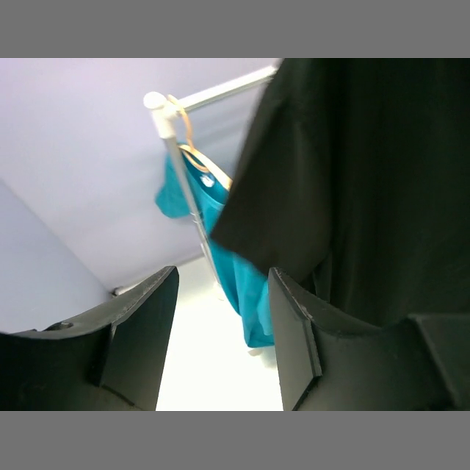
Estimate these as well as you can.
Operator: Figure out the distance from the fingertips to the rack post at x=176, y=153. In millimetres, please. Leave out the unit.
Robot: 375
